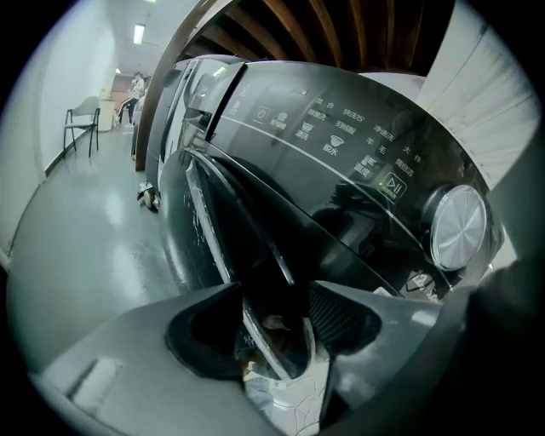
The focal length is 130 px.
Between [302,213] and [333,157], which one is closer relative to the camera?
[333,157]

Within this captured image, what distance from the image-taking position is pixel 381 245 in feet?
0.26

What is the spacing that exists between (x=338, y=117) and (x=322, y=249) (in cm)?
10.7

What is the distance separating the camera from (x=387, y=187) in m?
0.07

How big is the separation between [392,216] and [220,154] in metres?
0.19

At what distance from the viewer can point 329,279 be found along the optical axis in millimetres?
105

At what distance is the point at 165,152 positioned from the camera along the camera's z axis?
1.582 ft

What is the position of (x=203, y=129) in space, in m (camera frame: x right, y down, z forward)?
(-0.111, -0.144, 0.164)

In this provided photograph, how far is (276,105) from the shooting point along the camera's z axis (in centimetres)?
9.9

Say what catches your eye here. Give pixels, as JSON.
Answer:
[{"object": "round dark door", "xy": [223, 239]}, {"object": "chair", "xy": [81, 120]}]

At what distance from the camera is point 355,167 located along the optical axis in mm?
80

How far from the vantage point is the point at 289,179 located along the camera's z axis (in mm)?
108

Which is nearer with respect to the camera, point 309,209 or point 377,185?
point 377,185

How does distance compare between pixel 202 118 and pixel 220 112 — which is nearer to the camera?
pixel 220 112

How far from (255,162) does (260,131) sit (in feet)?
0.10

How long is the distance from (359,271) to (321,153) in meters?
0.10

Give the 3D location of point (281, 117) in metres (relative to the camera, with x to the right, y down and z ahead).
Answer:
(0.007, -0.095, 0.099)

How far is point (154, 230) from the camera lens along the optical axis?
67.5cm
